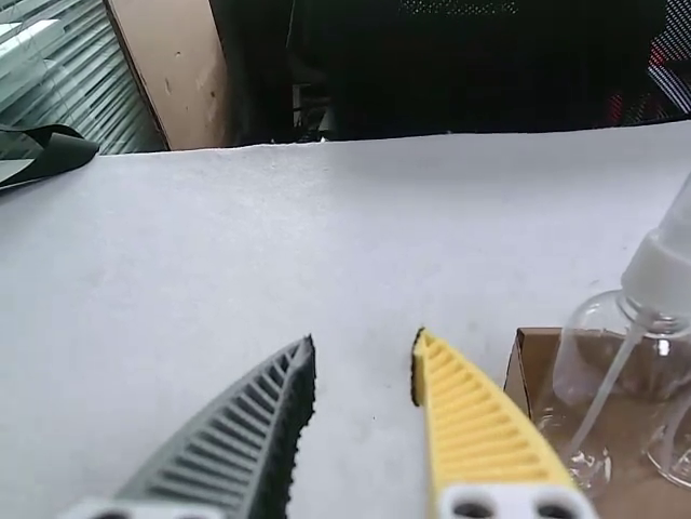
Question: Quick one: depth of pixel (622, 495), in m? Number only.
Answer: 0.205

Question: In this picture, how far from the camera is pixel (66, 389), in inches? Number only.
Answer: 10.8

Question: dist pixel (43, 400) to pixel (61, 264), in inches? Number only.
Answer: 4.8

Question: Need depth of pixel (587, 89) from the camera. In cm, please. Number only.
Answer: 49.7

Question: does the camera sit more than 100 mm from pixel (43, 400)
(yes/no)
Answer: yes

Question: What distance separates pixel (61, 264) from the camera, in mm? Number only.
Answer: 356

